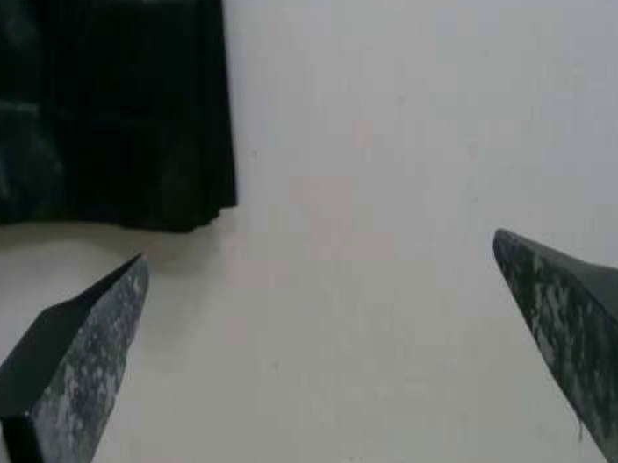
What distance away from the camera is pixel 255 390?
0.492 metres

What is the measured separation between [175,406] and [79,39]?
31.8 cm

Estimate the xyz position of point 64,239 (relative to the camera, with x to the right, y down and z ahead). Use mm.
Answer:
(-271, 7, 454)

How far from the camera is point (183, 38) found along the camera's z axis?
360mm

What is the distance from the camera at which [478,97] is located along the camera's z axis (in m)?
0.422

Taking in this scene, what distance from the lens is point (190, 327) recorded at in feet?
1.562

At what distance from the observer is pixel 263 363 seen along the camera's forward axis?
1.588ft

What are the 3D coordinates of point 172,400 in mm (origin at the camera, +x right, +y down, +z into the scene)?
(-162, 149, 497)

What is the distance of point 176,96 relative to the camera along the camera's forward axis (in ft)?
1.220

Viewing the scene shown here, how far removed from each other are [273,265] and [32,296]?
0.279 metres

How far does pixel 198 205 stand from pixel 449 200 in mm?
253

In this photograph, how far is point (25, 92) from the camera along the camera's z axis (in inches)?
15.07

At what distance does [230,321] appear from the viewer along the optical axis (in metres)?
0.474

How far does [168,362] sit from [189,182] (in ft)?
0.598

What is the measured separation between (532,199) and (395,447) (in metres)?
0.258

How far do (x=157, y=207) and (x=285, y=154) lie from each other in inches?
5.25

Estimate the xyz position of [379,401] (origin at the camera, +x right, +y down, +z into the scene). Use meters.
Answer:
(0.080, 0.145, 0.493)

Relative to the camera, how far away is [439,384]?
0.488m
